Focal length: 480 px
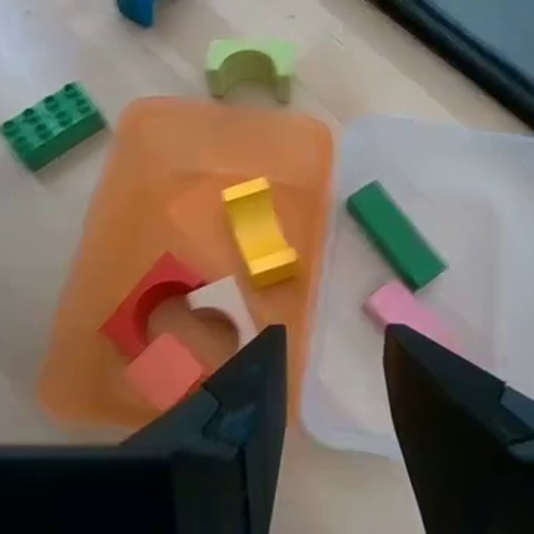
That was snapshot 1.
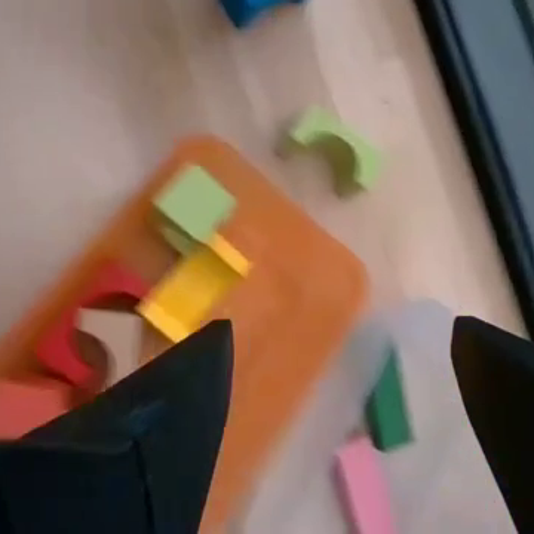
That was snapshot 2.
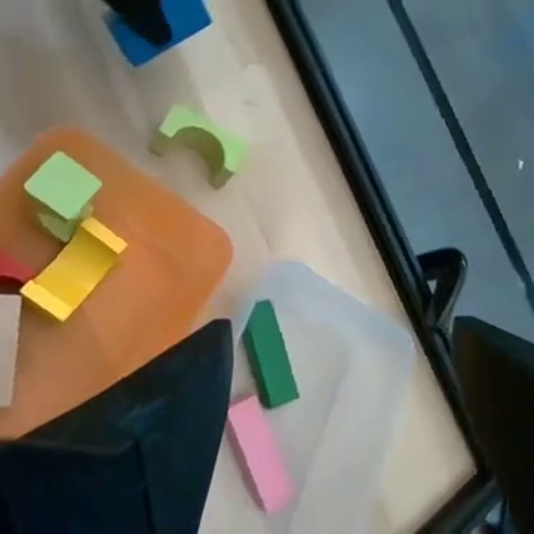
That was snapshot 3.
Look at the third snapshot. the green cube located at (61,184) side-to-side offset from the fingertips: left: 14.1cm
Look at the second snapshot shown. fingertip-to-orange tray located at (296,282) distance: 21.1cm
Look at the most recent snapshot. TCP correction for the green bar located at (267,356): left: 3.2cm, then down: 12.9cm
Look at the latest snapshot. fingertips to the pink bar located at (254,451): 25.2cm
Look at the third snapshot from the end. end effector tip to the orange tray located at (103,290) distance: 22.4cm
